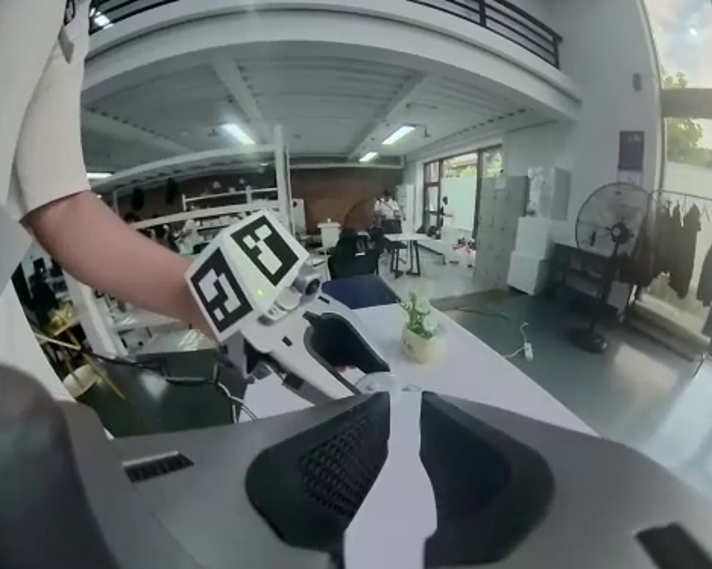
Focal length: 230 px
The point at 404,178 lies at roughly 558 cm from the camera.
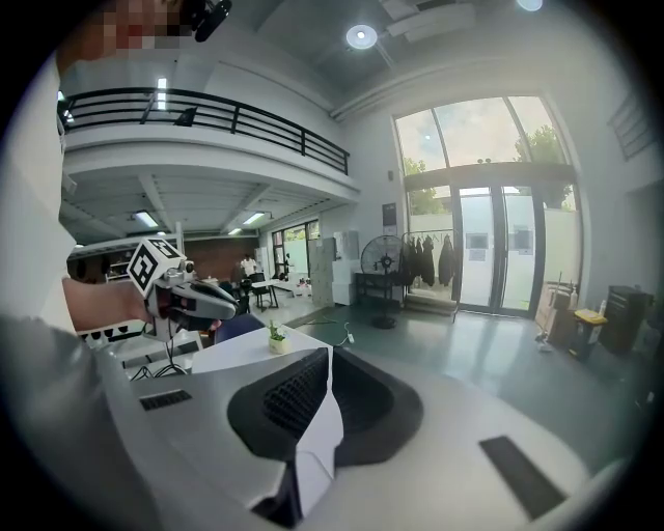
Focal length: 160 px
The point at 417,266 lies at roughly 277 cm from the camera.
